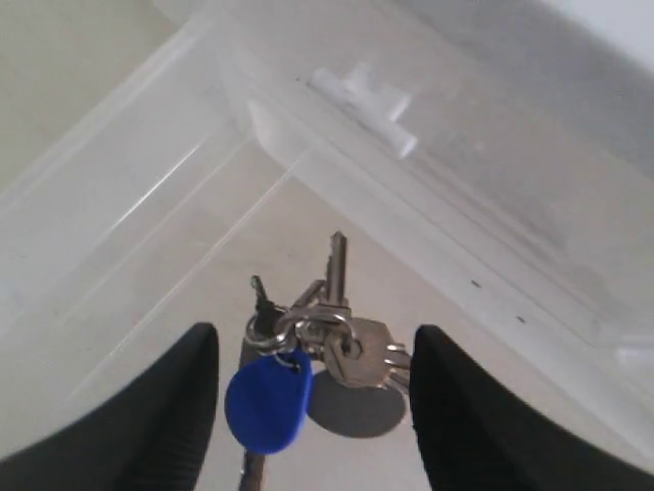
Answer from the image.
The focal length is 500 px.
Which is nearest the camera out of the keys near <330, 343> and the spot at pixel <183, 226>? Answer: the keys near <330, 343>
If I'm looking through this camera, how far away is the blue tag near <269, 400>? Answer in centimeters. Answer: 17.9 centimeters
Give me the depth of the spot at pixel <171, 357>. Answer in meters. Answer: 0.096 meters
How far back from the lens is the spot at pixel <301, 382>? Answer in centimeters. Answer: 18.0 centimeters
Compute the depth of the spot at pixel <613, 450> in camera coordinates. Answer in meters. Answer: 0.258 meters
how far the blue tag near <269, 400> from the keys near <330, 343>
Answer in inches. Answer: 1.2 inches
